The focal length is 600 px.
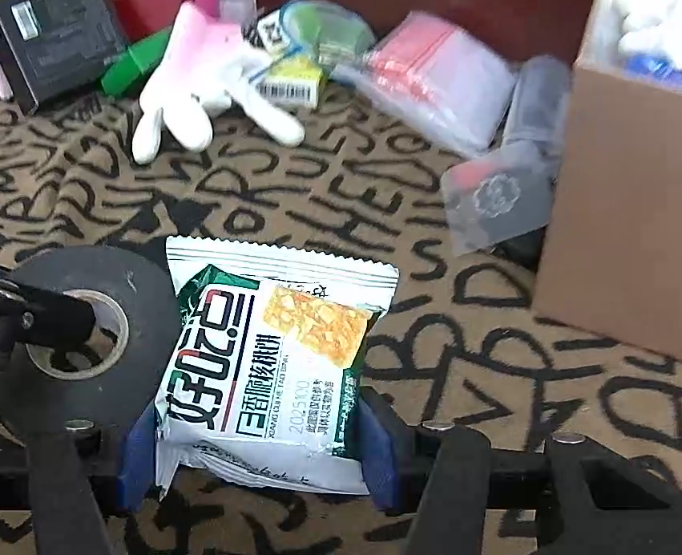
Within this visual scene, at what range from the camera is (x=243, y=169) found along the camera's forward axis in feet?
1.137

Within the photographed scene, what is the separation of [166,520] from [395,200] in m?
0.207

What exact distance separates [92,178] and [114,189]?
0.055ft

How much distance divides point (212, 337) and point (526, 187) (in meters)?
0.200

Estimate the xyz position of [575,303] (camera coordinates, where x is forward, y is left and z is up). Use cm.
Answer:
(24.7, -10.3, -1.2)

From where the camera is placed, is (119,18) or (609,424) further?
(119,18)

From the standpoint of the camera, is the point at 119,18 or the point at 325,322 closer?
the point at 325,322

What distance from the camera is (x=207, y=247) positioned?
0.520 feet

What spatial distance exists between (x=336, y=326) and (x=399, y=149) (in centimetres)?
24.3

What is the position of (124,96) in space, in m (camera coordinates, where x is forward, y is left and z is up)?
(0.433, 0.167, 0.142)

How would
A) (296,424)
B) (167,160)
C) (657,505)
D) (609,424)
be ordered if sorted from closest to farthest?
(657,505)
(296,424)
(609,424)
(167,160)

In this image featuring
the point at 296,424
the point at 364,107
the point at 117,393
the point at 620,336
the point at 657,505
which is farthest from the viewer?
the point at 364,107

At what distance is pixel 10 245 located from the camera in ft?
0.936

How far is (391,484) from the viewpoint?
99mm

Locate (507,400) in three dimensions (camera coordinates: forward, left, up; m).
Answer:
(0.220, -0.064, -0.047)

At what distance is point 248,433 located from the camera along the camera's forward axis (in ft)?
0.404

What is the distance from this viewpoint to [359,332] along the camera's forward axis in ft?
0.473

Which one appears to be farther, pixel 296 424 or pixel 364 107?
pixel 364 107

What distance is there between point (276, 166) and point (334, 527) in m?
0.227

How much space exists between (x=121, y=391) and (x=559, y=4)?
413 mm

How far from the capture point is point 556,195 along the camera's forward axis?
8.72 inches

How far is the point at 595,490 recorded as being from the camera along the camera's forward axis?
0.276 ft

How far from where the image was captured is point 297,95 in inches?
16.37
